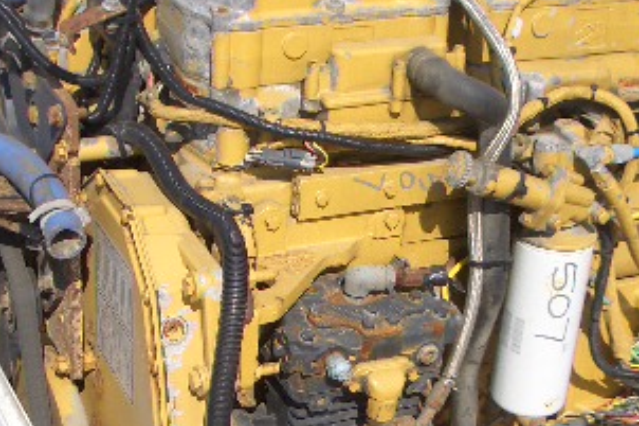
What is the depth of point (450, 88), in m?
1.650
